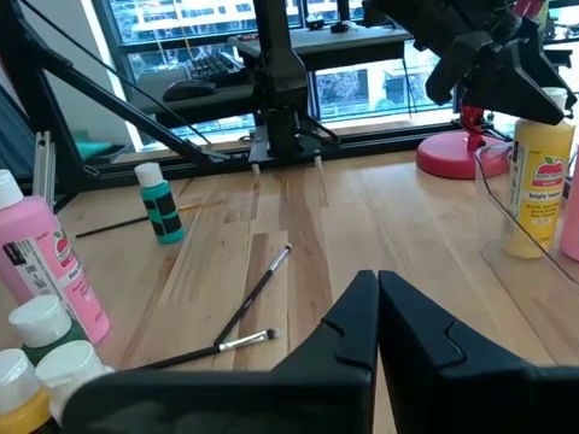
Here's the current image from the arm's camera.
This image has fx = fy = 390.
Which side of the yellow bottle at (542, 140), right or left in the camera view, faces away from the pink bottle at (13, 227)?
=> right
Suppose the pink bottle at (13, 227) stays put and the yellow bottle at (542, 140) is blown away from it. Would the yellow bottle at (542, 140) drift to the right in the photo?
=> yes
